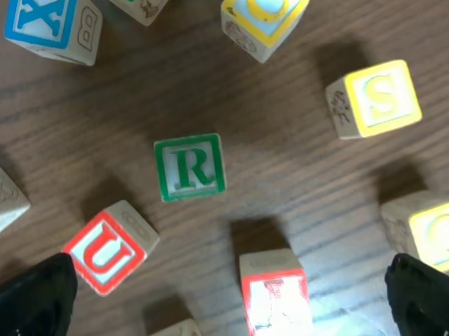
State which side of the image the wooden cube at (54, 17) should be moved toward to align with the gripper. right
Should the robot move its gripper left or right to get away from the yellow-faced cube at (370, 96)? left
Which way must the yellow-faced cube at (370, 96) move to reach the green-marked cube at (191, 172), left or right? left
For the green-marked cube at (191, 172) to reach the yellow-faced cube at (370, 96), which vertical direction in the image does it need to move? up
